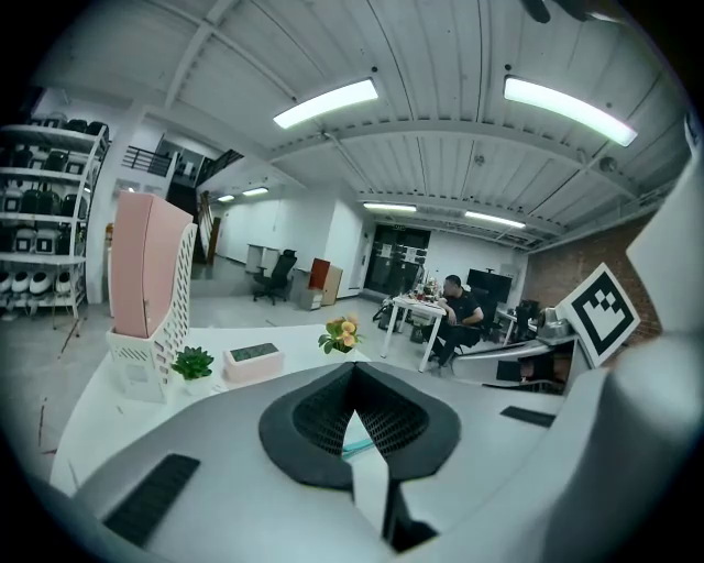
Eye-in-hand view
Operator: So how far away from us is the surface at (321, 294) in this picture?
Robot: 125.6 inches
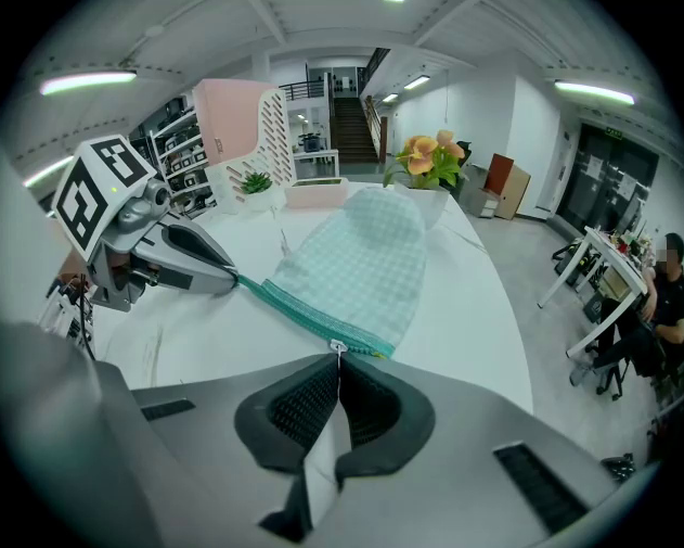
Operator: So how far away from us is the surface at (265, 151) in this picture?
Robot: 13.8 inches
